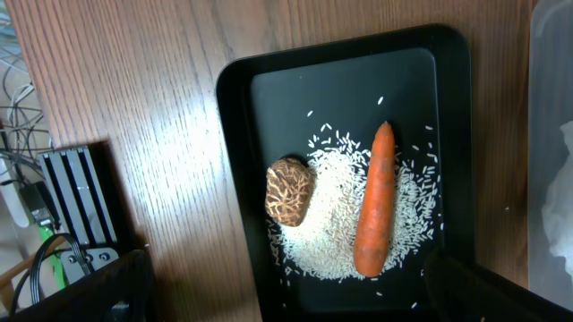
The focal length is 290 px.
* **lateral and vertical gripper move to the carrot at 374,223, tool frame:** 7.4 cm to the right / 8.4 cm down
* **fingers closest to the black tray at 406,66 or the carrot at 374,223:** carrot
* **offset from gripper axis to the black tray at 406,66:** 9.7 cm to the right / 3.8 cm up
